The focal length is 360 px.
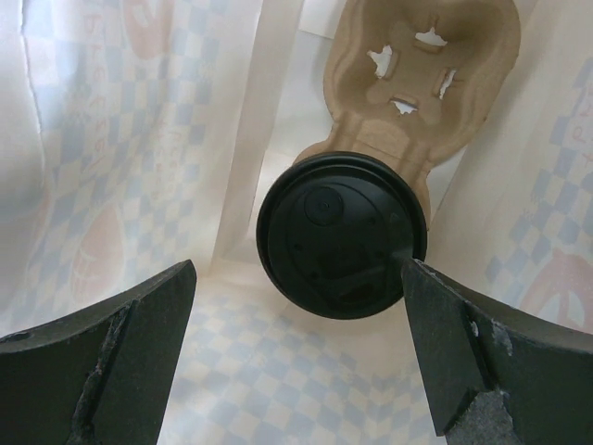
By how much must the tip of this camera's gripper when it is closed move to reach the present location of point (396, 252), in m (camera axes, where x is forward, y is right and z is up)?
(0.037, 0.050, 0.004)

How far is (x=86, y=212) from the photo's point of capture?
143 millimetres

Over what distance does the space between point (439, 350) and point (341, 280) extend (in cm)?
8.4

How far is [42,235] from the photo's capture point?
0.12 meters

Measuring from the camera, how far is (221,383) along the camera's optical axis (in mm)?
182

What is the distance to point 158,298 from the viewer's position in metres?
0.11

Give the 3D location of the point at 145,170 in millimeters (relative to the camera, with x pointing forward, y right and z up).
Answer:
(175, -76, 26)

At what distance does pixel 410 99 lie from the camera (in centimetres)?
25.1

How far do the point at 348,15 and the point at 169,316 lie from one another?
0.688ft

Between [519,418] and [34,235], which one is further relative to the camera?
[34,235]

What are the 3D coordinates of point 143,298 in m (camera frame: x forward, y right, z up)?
(0.102, -0.045, -0.021)

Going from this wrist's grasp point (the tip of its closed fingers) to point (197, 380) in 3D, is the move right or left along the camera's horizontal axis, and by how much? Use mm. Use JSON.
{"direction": "left", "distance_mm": 51}

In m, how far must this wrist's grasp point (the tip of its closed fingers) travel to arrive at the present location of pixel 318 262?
0.04

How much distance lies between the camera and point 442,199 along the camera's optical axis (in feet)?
0.92

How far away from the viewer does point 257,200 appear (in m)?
0.32

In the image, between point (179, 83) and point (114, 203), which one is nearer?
point (114, 203)

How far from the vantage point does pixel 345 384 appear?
196 millimetres

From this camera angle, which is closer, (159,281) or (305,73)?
(159,281)

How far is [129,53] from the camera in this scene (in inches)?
5.50

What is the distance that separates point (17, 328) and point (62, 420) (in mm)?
73

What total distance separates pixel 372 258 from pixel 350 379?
70 mm

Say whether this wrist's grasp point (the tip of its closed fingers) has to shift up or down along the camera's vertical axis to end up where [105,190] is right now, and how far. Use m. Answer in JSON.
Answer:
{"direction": "up", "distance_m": 0.033}

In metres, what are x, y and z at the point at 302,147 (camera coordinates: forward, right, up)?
(0.303, 0.000, 0.063)

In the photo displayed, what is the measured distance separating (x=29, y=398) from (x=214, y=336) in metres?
0.15

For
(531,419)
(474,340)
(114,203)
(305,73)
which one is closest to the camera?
(531,419)

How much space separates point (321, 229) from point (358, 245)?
2.1cm

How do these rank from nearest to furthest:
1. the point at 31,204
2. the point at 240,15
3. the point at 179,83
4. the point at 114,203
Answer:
the point at 31,204, the point at 114,203, the point at 179,83, the point at 240,15
